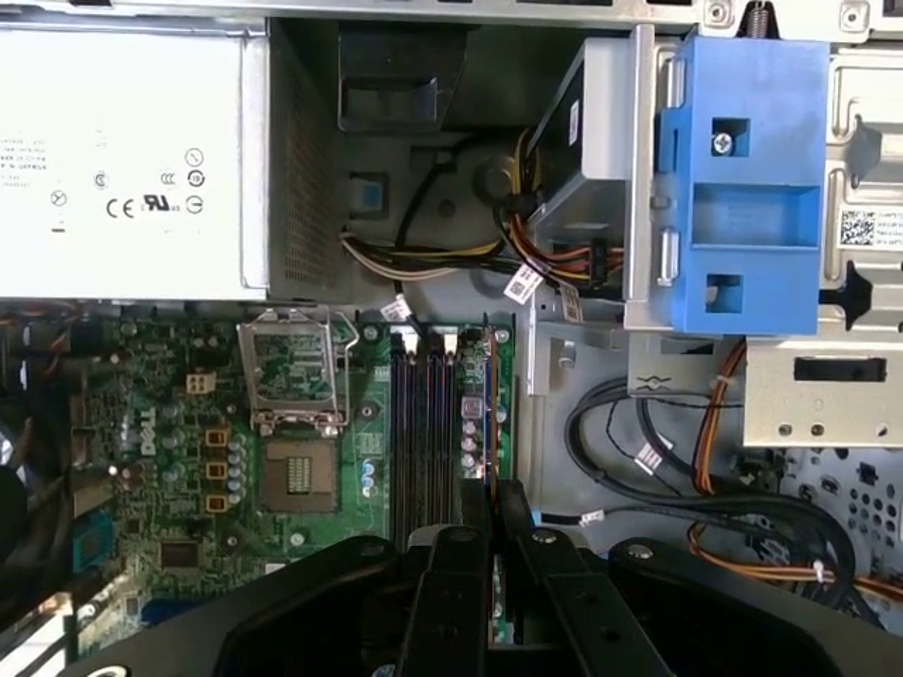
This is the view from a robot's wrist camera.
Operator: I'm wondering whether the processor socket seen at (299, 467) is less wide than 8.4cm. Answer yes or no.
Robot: yes
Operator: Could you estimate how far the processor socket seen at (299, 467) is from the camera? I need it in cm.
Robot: 31.1cm
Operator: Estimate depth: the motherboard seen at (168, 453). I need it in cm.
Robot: 30.9cm
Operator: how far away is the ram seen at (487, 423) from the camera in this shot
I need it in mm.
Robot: 307mm
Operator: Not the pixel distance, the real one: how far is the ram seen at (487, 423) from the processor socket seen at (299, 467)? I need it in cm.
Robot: 10.7cm
